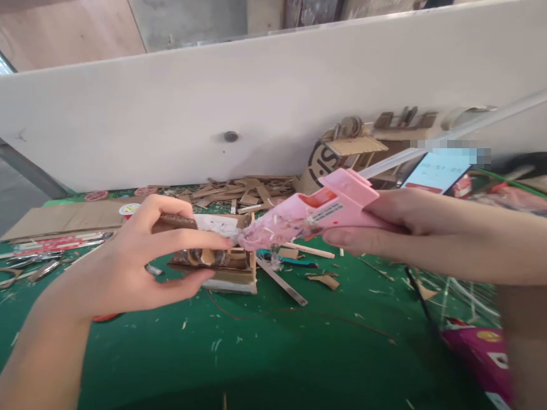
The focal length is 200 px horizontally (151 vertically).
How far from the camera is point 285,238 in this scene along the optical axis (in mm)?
149

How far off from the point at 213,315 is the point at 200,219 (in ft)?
0.744

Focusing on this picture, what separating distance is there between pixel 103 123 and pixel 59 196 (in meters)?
0.424

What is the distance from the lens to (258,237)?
14.8cm

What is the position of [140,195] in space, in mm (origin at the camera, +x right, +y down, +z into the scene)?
(-405, -39, 528)

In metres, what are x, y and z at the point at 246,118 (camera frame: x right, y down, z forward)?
(-0.059, -0.254, 0.429)

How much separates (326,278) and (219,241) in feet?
0.939

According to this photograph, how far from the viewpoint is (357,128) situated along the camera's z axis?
37.4cm

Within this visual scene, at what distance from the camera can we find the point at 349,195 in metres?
0.128

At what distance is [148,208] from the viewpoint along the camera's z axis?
128mm

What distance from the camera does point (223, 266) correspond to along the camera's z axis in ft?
0.541

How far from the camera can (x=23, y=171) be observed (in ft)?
1.299

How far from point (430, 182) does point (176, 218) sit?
1.874ft

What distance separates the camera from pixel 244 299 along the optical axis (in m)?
0.323

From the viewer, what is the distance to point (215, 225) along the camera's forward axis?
193 mm

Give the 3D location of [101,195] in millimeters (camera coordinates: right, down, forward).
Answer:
(-557, -42, 527)
